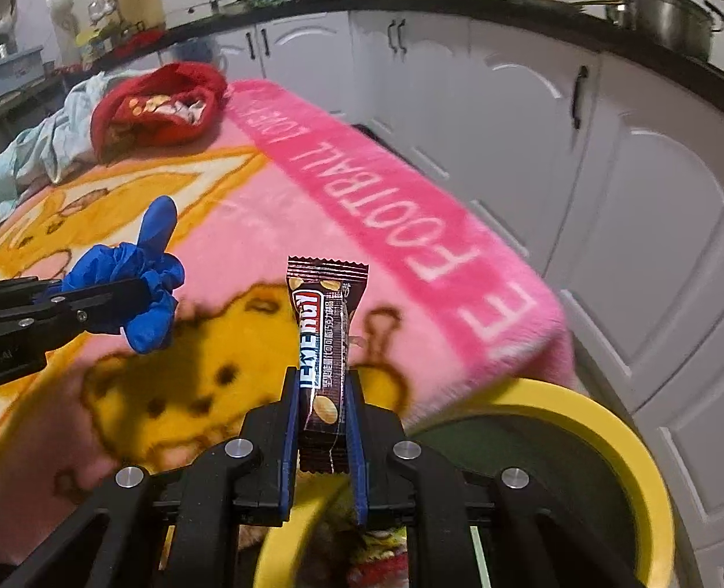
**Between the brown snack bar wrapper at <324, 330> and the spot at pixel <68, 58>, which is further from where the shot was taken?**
Depth comparison of the spot at pixel <68, 58> and the brown snack bar wrapper at <324, 330>: the farther is the spot at pixel <68, 58>.

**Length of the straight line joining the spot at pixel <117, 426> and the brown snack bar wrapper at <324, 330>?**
The Euclidean distance from the spot at pixel <117, 426> to the brown snack bar wrapper at <324, 330> measures 14.2 cm.

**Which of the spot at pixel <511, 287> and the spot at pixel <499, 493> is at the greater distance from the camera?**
Comparing the spot at pixel <499, 493> and the spot at pixel <511, 287>, the more distant object is the spot at pixel <511, 287>.

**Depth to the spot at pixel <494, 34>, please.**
The depth at the spot at pixel <494, 34> is 60.9 cm.

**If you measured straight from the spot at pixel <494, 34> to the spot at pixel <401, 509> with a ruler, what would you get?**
The distance of the spot at pixel <494, 34> from the spot at pixel <401, 509> is about 89.0 cm.

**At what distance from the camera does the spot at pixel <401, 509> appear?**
Looking through the camera, the spot at pixel <401, 509> is about 6.5 cm away.

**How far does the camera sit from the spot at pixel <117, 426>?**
The range from the camera to the spot at pixel <117, 426> is 15.5 cm.

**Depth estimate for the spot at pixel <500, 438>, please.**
Measured from the camera, the spot at pixel <500, 438> is 22.9 cm away.

